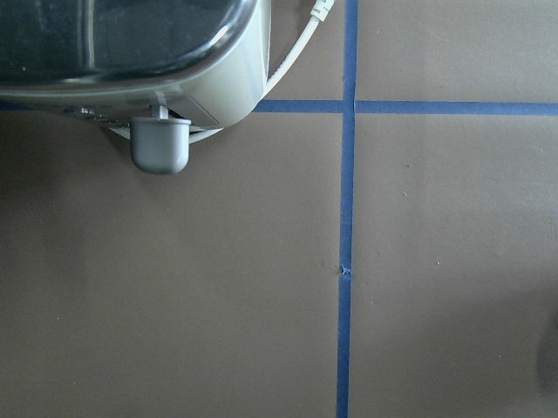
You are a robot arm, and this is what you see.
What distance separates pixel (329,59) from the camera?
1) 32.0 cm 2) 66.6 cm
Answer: 1
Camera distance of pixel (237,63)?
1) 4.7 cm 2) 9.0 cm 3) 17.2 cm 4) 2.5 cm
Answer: 3
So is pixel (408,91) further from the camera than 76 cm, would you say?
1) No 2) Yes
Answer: 1
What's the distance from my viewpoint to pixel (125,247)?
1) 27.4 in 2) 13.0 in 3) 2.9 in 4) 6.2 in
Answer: 2
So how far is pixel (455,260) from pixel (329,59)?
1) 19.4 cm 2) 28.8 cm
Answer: 1
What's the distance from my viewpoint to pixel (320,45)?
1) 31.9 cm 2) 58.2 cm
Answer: 1
